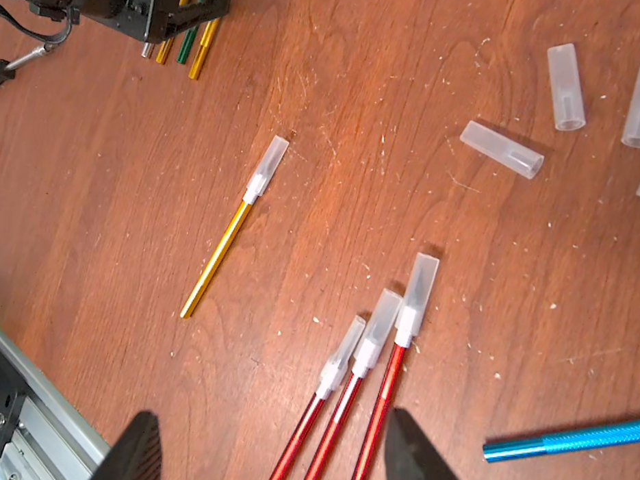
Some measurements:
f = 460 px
1. I want to know how far the capped blue knife located at [632, 431] is from the camera. Measure in cm. Leave out the unit.
21.8
2. I want to know how far the surface at [211, 459] is from the camera. Measure in cm. Leave out the unit.
32.1
3. I want to know how far the surface at [31, 75] is from the camera. Measure in cm. Leave out the unit.
47.6
4. I want to know how far the surface at [539, 176] is from the camera. Measure in cm. Leave out the unit.
24.3
5. I want to know how far the surface at [423, 439] is from the camera. Measure in cm. Leave out the unit.
9.1
6. I want to know how far the surface at [228, 48] is from the camera. Measure in cm. Leave out the unit.
34.1
7. Looking at this photo, would you say the surface at [246, 64] is nearer to the camera than the surface at [564, 113]?
No.
